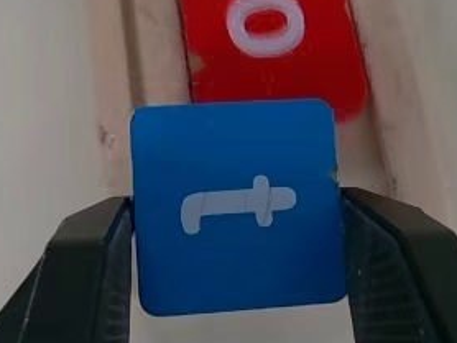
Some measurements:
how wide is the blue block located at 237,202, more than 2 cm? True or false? True
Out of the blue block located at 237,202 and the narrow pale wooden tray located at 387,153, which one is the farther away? The narrow pale wooden tray
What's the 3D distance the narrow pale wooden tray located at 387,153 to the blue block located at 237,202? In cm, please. 3.9 cm
